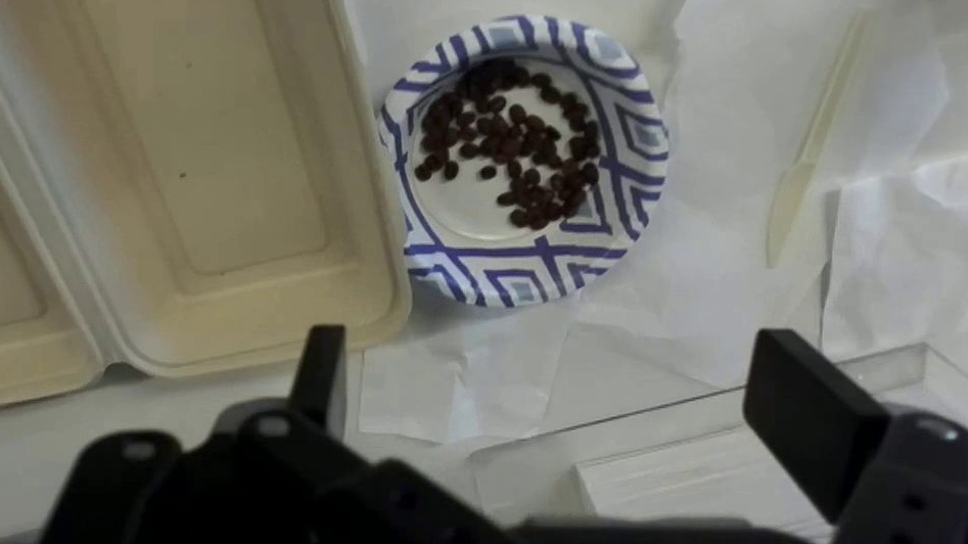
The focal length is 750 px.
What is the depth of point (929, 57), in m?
0.396
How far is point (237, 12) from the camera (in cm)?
34.9
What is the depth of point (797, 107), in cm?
40.2
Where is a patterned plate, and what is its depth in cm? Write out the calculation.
Pixel: (496, 264)
Edges: (500, 19), (558, 297)
Size in the image = sqrt((558 - 500)^2 + (297 - 19)^2) = 284 px
Physical size: about 14.7 cm
Depth = focal length * physical size / size in the image = 750 * 14.7 / 284 = 38.8 cm
